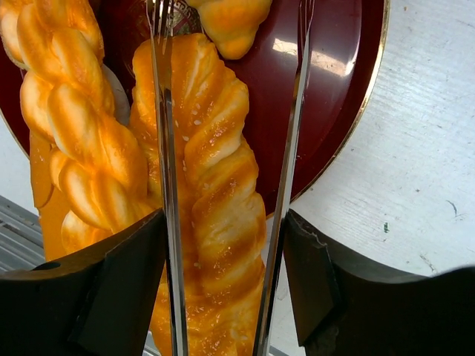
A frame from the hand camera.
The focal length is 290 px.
From the camera's view, which of left or right makes the statement 'the twisted loaf at [215, 185] lies to the ___ of the braided loaf at [67, 119]' untrue?
Options: right | left
Answer: left
To grab the braided loaf at [67, 119] from the side while staying clear of the twisted loaf at [215, 185], approach from its left or right side, camera's view?
Options: left | right
Answer: left
If y increases upward from the bottom of the image, is the y of the twisted loaf at [215, 185] minus the y of the braided loaf at [67, 119] negative or positive?
Options: negative | positive
Answer: negative
